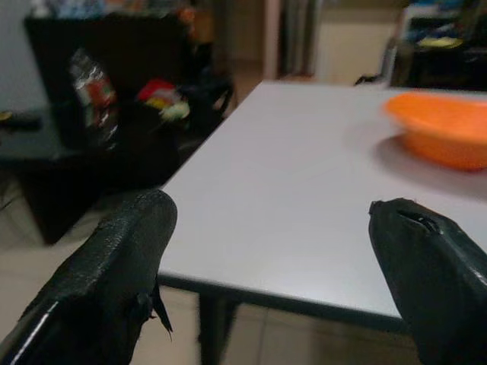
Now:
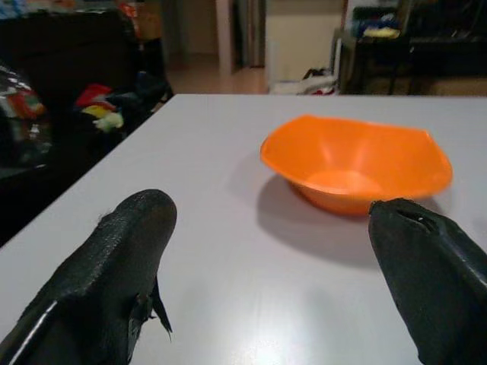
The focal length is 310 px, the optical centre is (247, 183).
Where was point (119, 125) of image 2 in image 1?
[184, 116]
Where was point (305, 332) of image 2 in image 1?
hidden
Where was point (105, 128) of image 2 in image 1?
[171, 117]
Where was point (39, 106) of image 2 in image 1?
[111, 95]
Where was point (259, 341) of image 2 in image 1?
hidden
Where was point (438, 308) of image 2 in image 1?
on the gripper
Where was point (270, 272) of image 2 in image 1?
hidden
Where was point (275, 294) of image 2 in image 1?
hidden
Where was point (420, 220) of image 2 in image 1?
on the gripper
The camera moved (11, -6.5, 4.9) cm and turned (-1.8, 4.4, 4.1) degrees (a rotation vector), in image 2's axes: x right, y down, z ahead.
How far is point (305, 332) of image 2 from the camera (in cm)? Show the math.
In image 1: hidden, so can't triangulate
Estimated depth: about 20.8 cm
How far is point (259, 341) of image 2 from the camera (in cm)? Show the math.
In image 1: hidden, so can't triangulate
Estimated depth: about 20.4 cm
